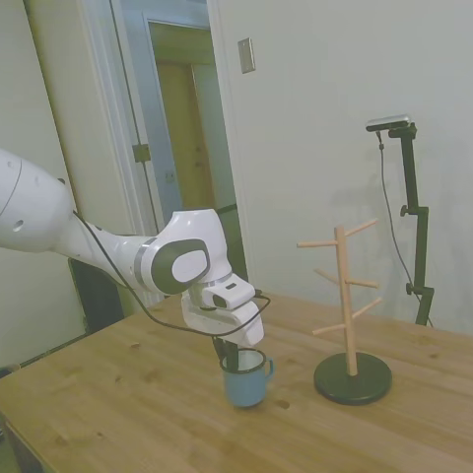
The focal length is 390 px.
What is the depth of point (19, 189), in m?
0.43
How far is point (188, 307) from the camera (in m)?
0.79
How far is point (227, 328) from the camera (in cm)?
71.3
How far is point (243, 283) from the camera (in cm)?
70.8
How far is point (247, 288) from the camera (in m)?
0.69
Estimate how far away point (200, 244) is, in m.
0.64
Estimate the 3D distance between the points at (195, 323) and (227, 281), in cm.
14.3
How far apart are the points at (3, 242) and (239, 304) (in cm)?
35.7
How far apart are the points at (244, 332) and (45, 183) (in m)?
0.39
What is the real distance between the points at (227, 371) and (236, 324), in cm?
14.3
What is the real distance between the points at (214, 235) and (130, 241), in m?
0.14
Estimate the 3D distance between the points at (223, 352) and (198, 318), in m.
0.08
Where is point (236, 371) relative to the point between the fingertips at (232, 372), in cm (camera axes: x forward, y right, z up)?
-0.5, 0.8, 0.4
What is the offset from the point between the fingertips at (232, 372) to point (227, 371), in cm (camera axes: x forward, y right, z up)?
-0.9, -0.9, 0.7
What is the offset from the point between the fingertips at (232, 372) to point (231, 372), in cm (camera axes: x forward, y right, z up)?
-1.6, -0.1, 0.6
